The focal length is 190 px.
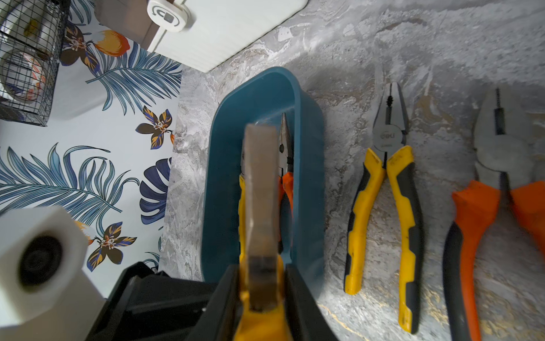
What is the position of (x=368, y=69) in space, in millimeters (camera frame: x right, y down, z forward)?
(95, -95, 195)

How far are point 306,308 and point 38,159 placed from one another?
0.713 m

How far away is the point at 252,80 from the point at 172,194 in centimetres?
46.4

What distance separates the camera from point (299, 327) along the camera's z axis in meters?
0.064

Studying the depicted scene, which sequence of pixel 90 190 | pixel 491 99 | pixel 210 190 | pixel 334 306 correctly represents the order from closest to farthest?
1. pixel 491 99
2. pixel 334 306
3. pixel 210 190
4. pixel 90 190

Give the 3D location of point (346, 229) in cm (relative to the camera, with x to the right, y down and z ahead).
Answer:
(7.2, 5.4, 19.4)

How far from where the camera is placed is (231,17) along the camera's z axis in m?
0.288

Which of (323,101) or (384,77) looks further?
(323,101)

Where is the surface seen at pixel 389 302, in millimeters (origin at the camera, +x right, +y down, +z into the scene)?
(94, 99, 163)

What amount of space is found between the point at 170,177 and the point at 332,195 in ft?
1.769

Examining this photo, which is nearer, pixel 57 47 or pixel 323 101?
pixel 323 101

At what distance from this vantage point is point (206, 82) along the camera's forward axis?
478 millimetres

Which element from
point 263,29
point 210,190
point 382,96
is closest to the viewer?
point 382,96

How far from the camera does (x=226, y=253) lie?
0.274 m

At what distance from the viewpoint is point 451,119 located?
14.9 cm

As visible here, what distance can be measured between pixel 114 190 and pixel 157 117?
0.820ft

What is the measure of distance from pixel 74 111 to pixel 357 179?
712 millimetres

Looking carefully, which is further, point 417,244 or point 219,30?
point 219,30

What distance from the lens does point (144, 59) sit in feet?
2.020

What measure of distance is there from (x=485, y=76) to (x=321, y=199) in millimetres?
145

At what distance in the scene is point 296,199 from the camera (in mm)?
158

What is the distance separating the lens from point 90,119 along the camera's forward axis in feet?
1.698

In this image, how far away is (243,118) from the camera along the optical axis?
0.289 m
